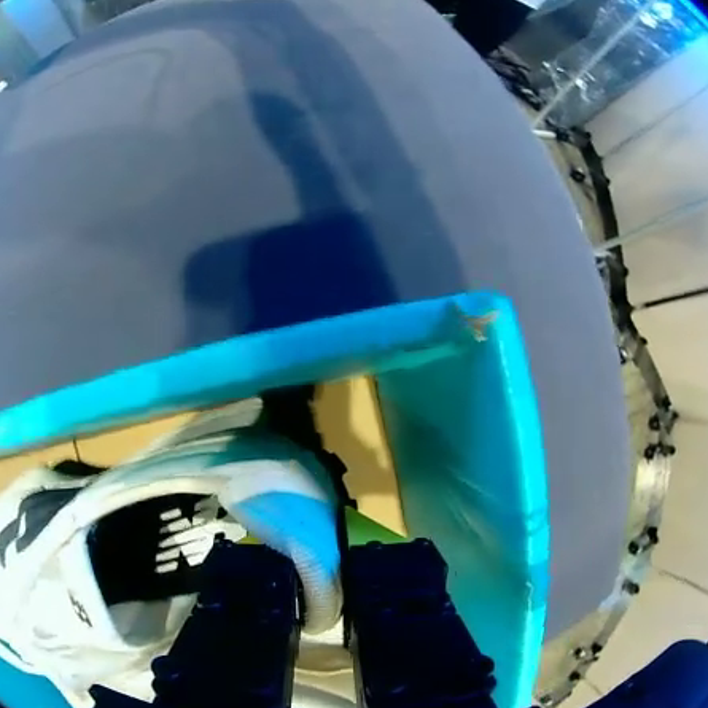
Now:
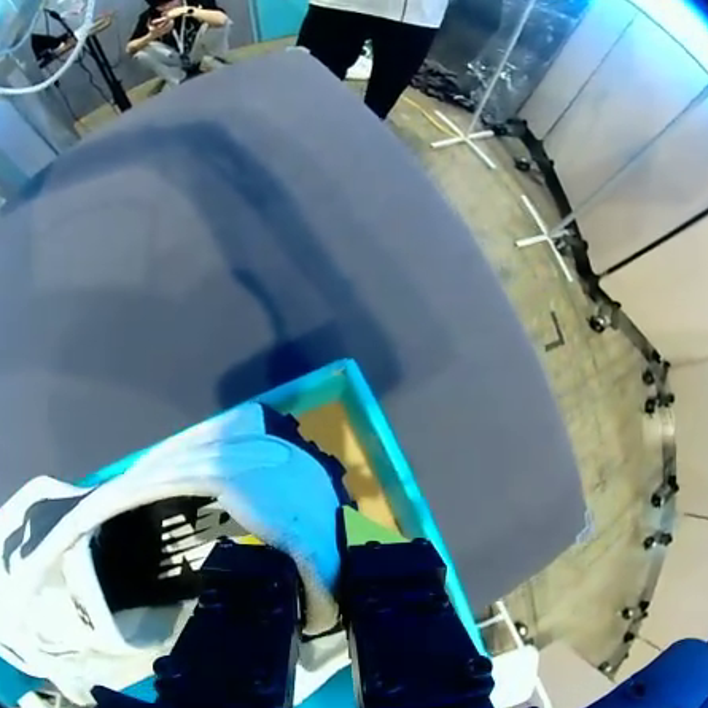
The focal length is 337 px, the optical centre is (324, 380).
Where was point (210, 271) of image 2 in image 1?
[223, 141]
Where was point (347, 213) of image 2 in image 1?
[433, 120]
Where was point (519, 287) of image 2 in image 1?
hidden
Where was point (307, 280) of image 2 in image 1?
[366, 179]
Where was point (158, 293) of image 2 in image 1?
[140, 162]
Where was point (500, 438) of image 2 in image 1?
[570, 469]
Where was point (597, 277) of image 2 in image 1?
[630, 308]
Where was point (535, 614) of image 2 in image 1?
hidden
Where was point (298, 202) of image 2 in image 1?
[369, 90]
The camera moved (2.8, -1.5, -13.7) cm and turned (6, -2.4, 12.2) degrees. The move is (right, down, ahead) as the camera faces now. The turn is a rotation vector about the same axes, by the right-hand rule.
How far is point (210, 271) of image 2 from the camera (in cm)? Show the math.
Match in image 1: (223, 141)
Lens distortion: too large to triangulate
Depth by eye ~ 35.9 cm
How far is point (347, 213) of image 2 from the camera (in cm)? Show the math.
Match in image 1: (433, 120)
Lens distortion: too large to triangulate
Depth by eye ~ 36.9 cm
